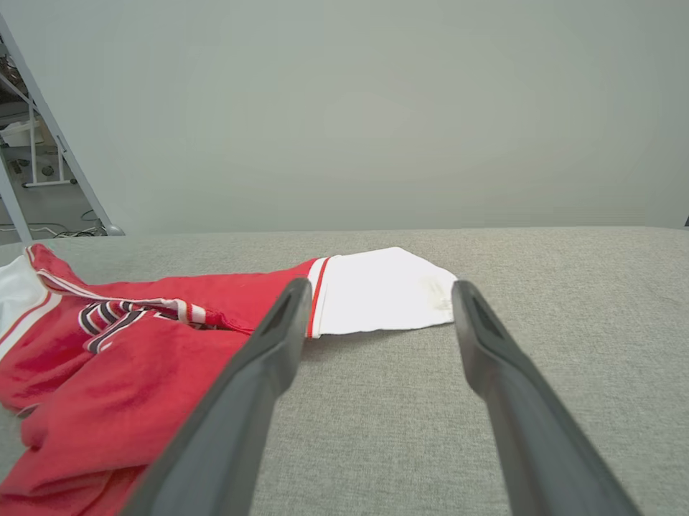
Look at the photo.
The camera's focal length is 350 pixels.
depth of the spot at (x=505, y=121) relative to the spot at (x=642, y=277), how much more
20.3 cm
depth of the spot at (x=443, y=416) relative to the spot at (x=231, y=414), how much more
14.0 cm
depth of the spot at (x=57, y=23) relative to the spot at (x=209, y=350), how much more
39.0 cm
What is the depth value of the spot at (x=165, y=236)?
48.7 cm
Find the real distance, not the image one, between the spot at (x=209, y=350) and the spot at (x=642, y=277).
35.4 cm
